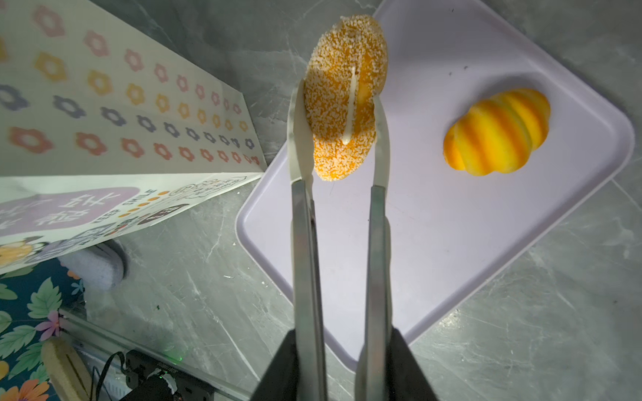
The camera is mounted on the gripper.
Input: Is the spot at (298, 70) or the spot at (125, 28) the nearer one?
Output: spot at (125, 28)
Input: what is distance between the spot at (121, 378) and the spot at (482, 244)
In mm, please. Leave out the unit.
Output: 677
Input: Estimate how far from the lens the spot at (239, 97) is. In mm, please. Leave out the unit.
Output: 335
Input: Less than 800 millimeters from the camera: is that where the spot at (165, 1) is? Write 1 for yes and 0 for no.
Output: 1
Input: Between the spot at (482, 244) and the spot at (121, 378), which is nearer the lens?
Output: spot at (482, 244)
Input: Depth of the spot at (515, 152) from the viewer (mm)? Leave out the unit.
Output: 200
